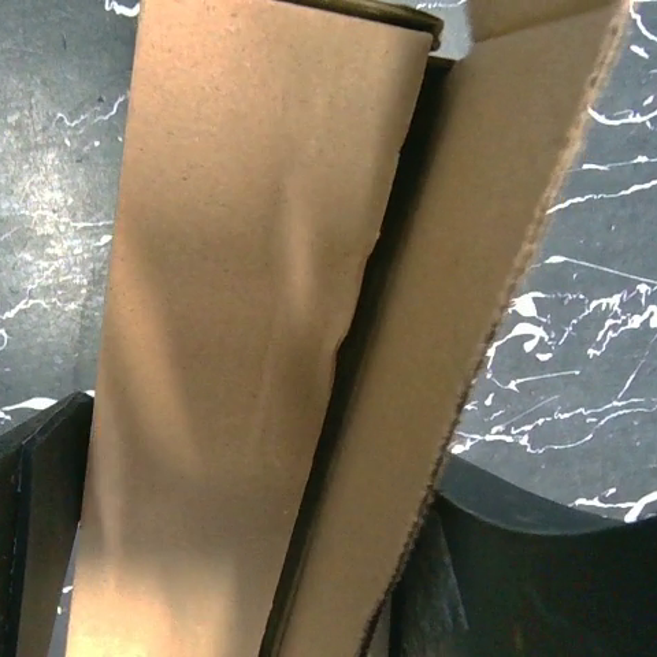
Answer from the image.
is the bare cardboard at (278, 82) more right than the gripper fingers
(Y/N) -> Y
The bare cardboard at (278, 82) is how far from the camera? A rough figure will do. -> 10 centimeters
